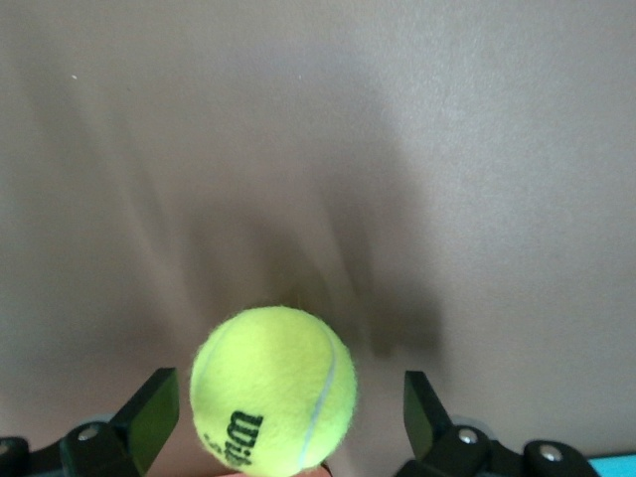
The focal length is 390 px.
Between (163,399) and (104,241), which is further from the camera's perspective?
(104,241)

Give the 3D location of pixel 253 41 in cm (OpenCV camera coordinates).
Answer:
(-2.8, -8.5, 16.3)

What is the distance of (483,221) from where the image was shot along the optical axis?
0.543 ft

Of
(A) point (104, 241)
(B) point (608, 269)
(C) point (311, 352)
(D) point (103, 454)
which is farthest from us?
(A) point (104, 241)

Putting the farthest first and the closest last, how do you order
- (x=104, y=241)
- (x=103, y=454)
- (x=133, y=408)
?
(x=104, y=241) → (x=133, y=408) → (x=103, y=454)

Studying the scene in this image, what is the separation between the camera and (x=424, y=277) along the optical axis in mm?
174

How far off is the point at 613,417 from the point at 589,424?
10mm

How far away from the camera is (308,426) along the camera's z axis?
131mm

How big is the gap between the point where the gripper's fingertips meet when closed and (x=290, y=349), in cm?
3.3

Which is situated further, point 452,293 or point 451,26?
point 452,293

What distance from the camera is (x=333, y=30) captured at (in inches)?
6.21

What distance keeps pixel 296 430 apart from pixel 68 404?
16.7 centimetres

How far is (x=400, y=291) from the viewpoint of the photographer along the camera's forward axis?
177 mm

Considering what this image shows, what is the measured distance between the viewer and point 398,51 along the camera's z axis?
0.512 feet

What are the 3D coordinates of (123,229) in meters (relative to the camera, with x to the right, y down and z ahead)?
(-0.098, -0.005, 0.191)

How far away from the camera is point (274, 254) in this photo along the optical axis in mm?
182

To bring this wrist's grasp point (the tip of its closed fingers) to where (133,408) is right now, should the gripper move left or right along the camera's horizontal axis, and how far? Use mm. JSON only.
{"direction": "left", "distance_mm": 48}

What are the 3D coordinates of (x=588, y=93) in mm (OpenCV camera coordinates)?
(105, -57, 149)

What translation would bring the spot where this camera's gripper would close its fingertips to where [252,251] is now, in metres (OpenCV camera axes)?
(-0.021, -0.054, 0.020)

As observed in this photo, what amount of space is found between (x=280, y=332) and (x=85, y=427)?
0.065 meters

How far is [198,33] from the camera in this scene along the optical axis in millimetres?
166

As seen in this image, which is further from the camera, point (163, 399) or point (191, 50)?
point (191, 50)

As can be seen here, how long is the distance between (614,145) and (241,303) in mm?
175

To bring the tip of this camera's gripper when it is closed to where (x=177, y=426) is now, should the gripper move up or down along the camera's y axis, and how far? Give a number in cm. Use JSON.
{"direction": "down", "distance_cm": 4.4}

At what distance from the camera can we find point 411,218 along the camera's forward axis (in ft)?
0.556

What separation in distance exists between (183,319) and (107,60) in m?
0.128

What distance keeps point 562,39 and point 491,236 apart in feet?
0.264
